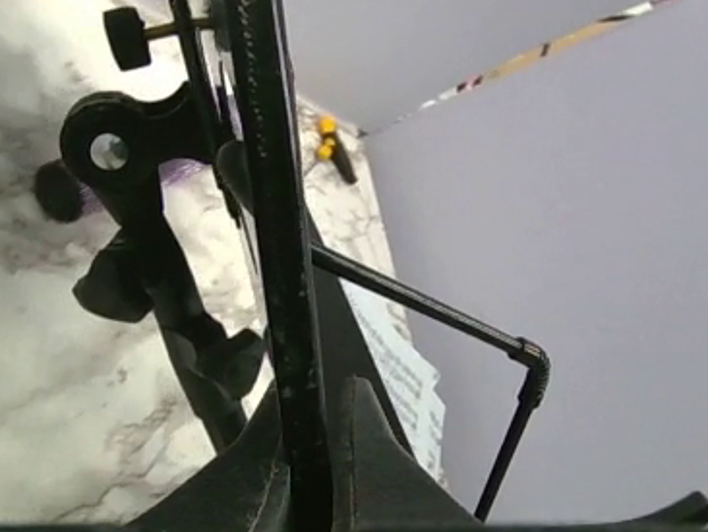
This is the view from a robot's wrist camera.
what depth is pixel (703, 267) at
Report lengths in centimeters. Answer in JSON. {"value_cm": 75.5}
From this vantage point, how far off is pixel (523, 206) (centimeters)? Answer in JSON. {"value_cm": 85.2}
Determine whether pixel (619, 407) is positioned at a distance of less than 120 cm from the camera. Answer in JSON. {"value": true}
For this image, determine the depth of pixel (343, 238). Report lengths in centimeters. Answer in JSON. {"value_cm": 78.2}
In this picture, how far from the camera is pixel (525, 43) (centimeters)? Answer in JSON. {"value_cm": 83.5}
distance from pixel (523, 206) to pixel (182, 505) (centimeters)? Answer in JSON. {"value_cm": 80.2}
